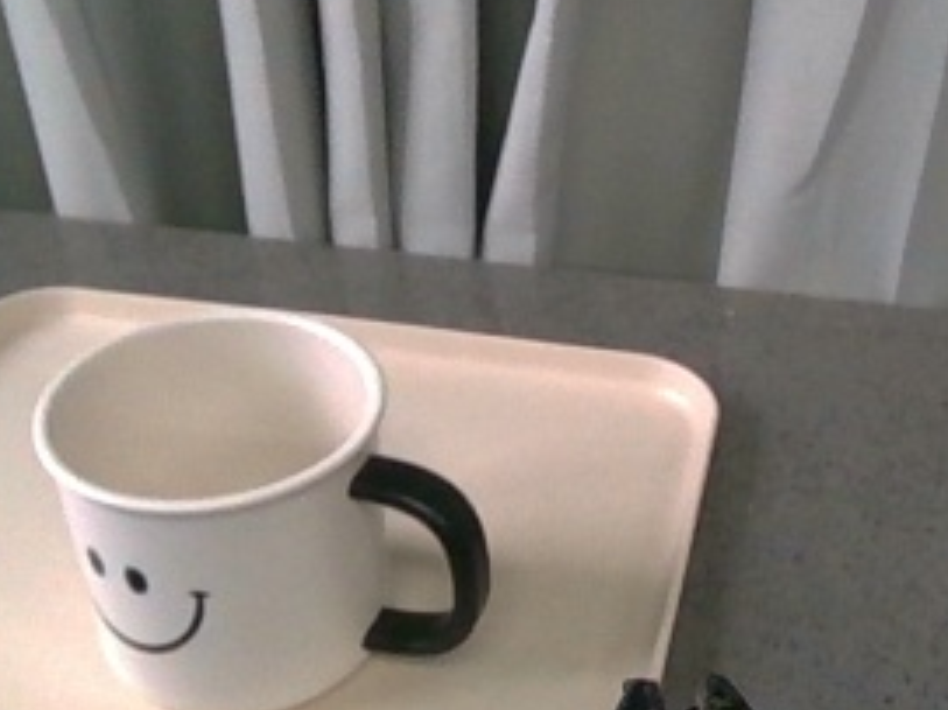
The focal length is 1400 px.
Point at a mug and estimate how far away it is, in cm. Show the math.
Location: (204, 445)
Opposite edges: (202, 316), (326, 688)
Apparent size = √((326 - 202)² + (688 - 316)²) = 392 px
True size ≈ 11.6 cm
Depth = focal length · true size / apparent size = 1400 · 11.6 / 392 = 41.4 cm
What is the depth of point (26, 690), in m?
0.411
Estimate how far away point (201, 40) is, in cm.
62.4
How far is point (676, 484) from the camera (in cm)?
49.5
